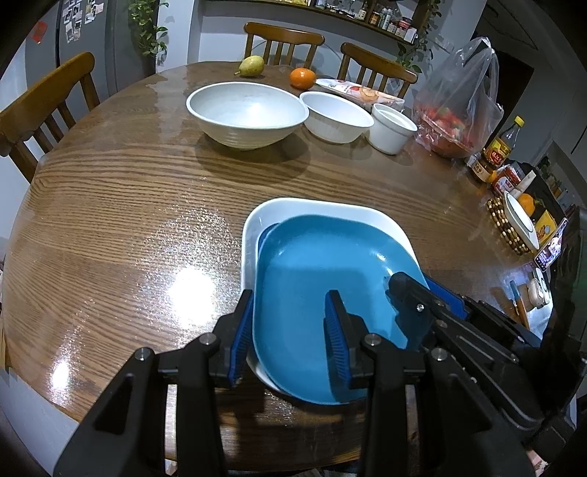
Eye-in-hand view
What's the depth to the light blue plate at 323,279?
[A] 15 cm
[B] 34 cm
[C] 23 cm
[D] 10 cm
A

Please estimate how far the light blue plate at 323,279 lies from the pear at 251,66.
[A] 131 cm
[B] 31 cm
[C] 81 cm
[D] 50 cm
D

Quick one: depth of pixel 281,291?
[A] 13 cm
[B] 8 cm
A

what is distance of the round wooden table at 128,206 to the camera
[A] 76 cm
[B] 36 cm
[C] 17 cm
C

